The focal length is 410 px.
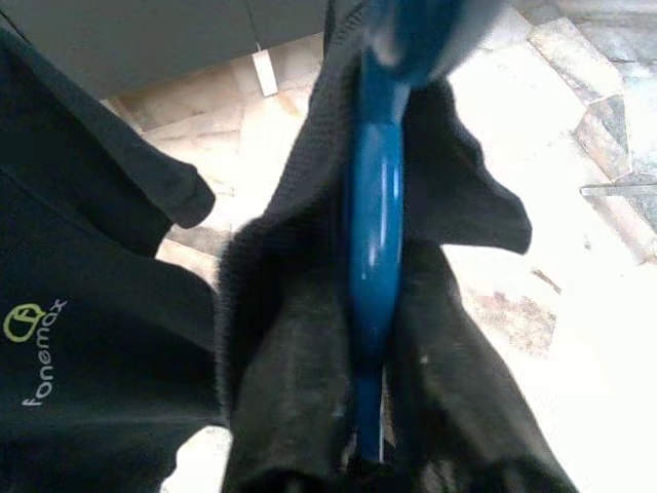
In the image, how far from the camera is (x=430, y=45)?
0.062m

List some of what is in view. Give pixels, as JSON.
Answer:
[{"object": "blue hanger", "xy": [374, 257]}, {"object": "black garment", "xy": [288, 390]}]

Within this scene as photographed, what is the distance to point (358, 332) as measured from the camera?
0.236 ft

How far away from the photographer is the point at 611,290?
0.772 metres

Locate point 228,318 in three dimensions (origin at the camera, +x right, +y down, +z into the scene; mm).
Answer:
(-17, 12, 69)

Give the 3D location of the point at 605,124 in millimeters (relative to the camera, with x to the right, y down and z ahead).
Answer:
(631, -284, 918)

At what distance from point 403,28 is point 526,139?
98.9 centimetres

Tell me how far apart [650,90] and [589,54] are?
0.164 metres

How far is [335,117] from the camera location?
73 mm

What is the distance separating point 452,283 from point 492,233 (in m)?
0.040

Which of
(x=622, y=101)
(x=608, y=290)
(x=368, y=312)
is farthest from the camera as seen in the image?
(x=622, y=101)

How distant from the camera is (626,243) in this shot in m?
0.804

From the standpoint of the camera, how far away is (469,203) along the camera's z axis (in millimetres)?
101

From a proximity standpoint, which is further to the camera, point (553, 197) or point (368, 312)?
point (553, 197)

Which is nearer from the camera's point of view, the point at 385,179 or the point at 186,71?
the point at 385,179

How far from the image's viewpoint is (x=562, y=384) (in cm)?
71.4

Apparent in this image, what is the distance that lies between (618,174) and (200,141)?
953mm

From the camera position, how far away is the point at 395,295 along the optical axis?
7.2cm
